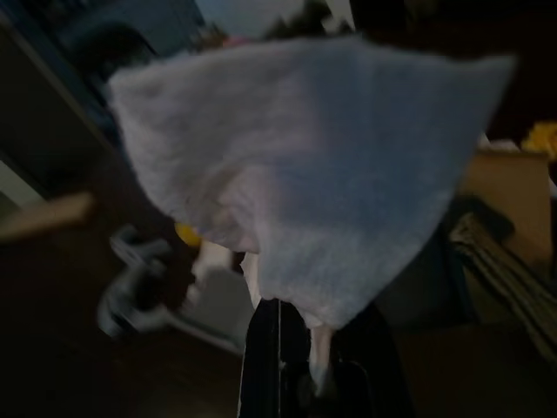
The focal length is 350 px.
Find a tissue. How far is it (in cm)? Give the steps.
Pixel: (296, 165)
Opposite edges: (283, 300), (316, 38)
Apparent size = sqrt((316 - 283)^2 + (300 - 38)^2) = 264 px
Real size ≈ 5.0 cm
Distance from the camera = focal length * real size / apparent size = 350 * 5.0 / 264 = 6.6 cm
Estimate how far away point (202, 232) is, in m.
0.082
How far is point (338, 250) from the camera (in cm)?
6.6
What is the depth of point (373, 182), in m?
0.062
